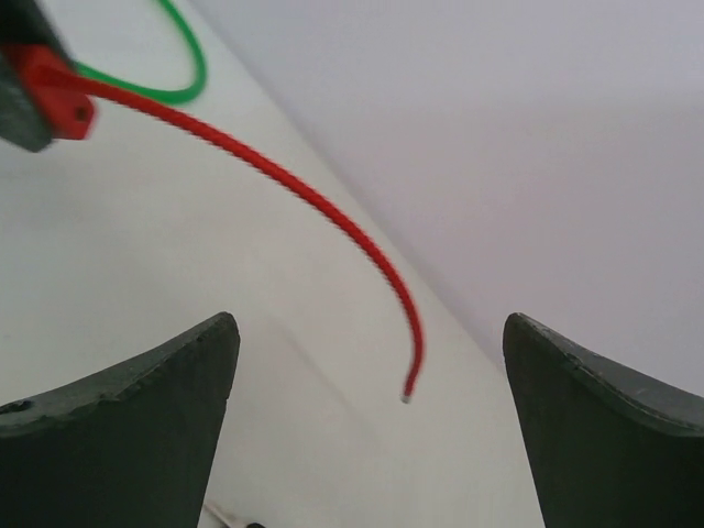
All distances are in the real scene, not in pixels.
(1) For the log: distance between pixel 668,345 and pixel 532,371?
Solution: Approximately 58.7 centimetres
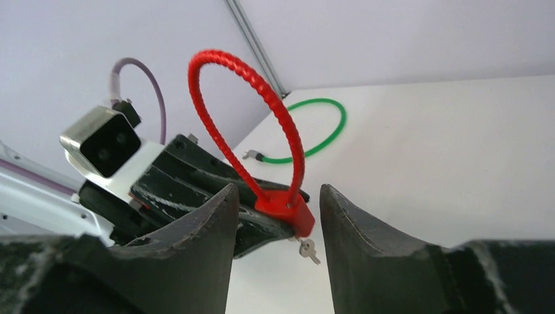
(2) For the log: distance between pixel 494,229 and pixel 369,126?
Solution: Approximately 34.7 centimetres
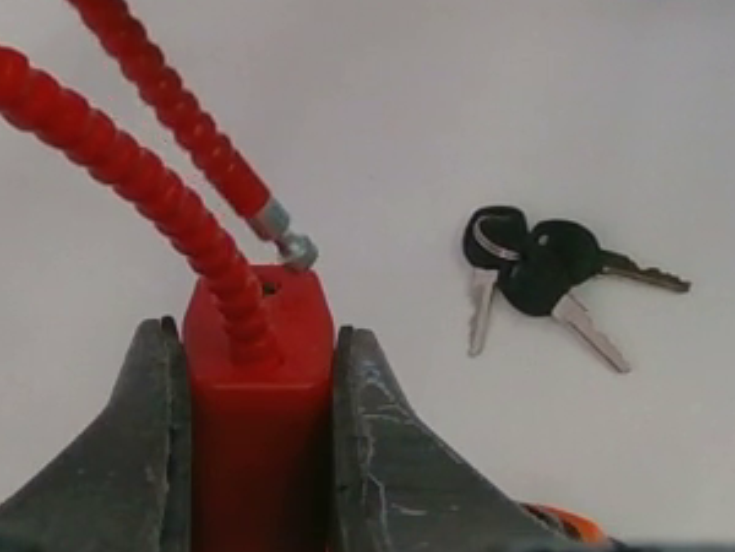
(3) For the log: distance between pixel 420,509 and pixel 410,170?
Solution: Approximately 32.3 centimetres
